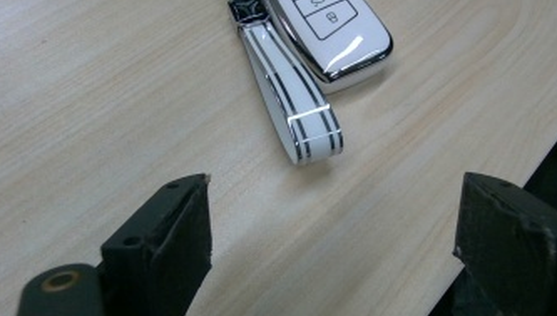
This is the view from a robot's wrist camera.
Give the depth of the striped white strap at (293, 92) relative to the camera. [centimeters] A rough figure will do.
13

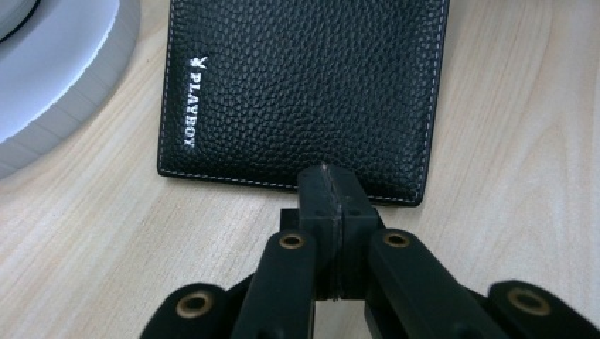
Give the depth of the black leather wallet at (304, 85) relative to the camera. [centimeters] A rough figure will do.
12

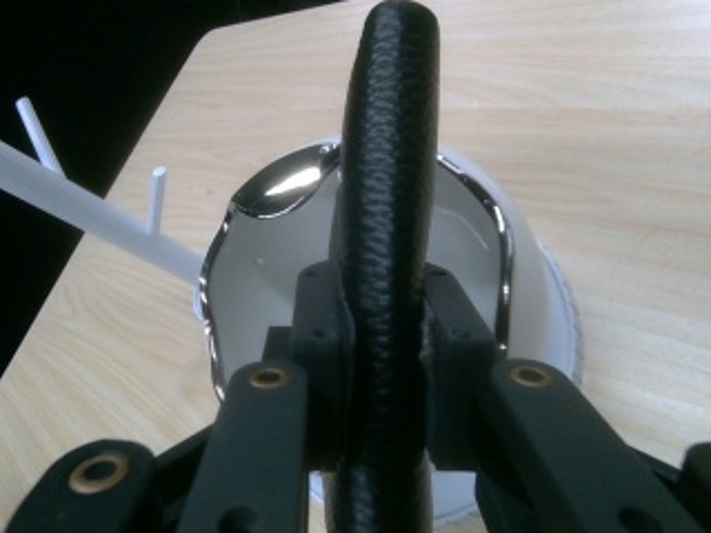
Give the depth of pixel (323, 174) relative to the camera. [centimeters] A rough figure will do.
17

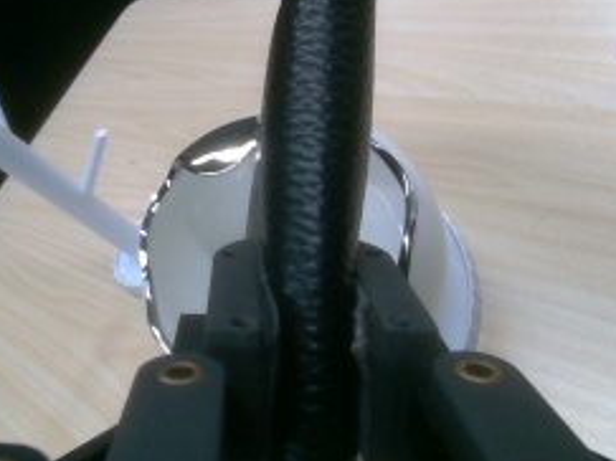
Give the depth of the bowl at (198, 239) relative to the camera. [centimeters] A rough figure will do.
28

